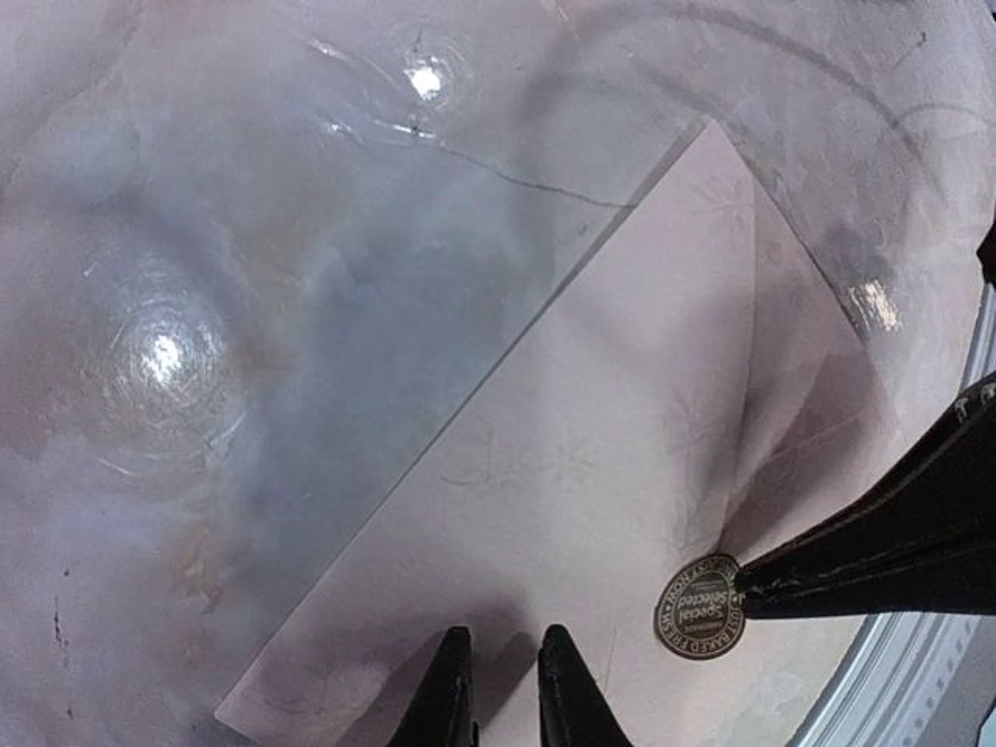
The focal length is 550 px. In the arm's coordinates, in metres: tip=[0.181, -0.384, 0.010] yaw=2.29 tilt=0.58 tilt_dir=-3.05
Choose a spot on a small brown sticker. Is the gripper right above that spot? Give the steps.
Small brown sticker: at (701, 615)
Spot straight below the gripper: (497, 636)
Gap right in the picture ~ 0.051 m
Gap up in the picture ~ -0.007 m, after correcting for the viewing angle (in raw pixels, the point is above the landing spot)
Picture right, in the arm's axes = (cos(yaw), sin(yaw)) = (cos(2.29), sin(2.29)) = (-0.659, 0.752)
Picture up, in the arm's axes = (-sin(yaw), cos(yaw)) = (-0.752, -0.659)
Move = gap right * picture right + gap up * picture up = 0.051 * (-0.659, 0.752) + (-0.007) * (-0.752, -0.659) = (-0.028, 0.043) m
New position = tip + move = (0.181, -0.384) + (-0.028, 0.043) = (0.153, -0.341) m
Distance to move = sqrt((-0.028)**2 + 0.043**2) = 0.051 m
Lined up (within 0.02 m)? 0.051 >= 0.02, so no
